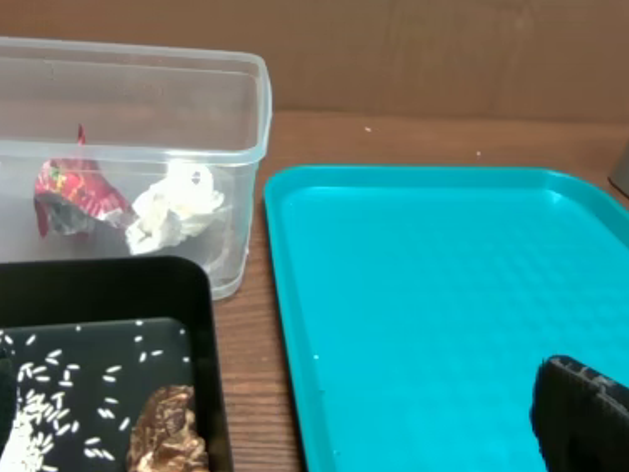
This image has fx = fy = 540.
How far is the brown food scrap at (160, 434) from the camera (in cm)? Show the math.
Actual size ~ 2.8 cm
Edge pixels: (132, 434), (197, 434)
Size in the image = 197 - 132 = 65 px
Distance from the camera = focal length * actual size / size in the image = 540 * 2.8 / 65 = 23.3 cm
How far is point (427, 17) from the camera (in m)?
0.579
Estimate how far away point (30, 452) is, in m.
0.244
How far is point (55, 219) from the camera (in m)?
0.312
